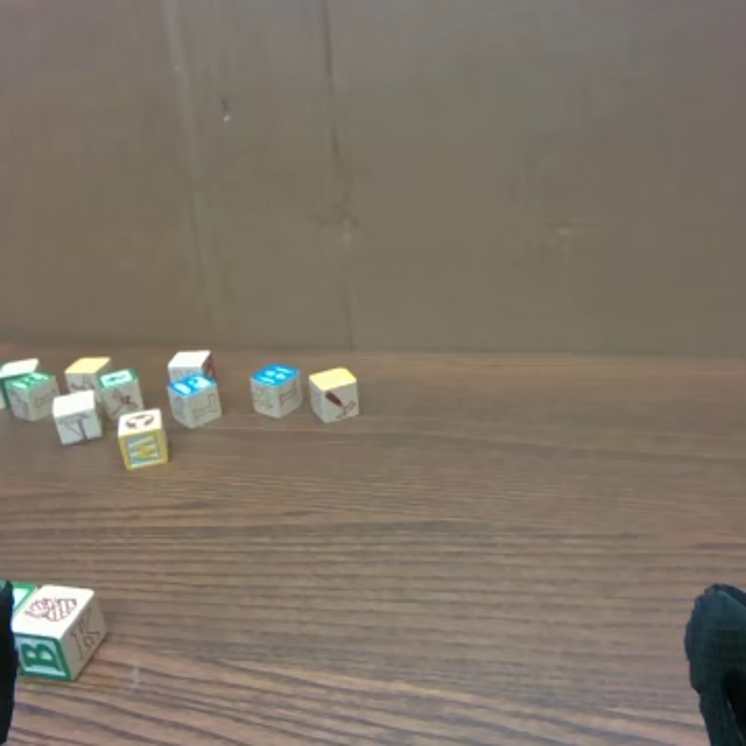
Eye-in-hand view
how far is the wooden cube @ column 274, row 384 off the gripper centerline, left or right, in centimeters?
Measured sideways from the fingers, the position of the wooden cube @ column 274, row 384 is 7.6 cm left.
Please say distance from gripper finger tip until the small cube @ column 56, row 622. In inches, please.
The gap from the gripper tips to the small cube @ column 56, row 622 is around 10.9 in.
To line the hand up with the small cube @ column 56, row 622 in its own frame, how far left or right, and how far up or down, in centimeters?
To center the small cube @ column 56, row 622 on the tool axis, the gripper moves 14.7 cm left and 16.7 cm down.
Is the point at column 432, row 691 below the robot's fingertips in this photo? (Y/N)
Y.
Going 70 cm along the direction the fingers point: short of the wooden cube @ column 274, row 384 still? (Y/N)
N
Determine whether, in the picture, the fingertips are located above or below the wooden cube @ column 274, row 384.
In the picture, the fingertips are below the wooden cube @ column 274, row 384.
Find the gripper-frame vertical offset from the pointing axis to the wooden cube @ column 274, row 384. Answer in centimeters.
The up/down offset of the wooden cube @ column 274, row 384 from the tool axis, in the tool frame, is 15.9 cm down.
